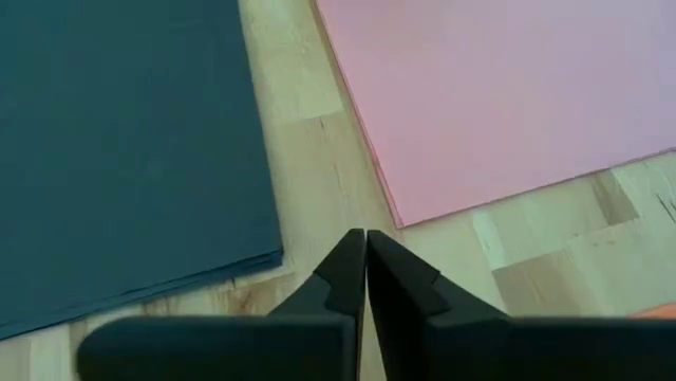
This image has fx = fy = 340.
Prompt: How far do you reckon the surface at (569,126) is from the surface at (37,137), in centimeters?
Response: about 31.7 cm

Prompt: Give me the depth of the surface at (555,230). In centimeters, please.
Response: about 18.0 cm

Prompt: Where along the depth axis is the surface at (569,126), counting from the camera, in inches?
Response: about 8.0 in

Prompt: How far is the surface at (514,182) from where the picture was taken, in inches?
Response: about 7.4 in

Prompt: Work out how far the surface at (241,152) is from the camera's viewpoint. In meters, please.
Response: about 0.197 m

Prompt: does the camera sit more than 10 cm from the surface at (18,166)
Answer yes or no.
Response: yes

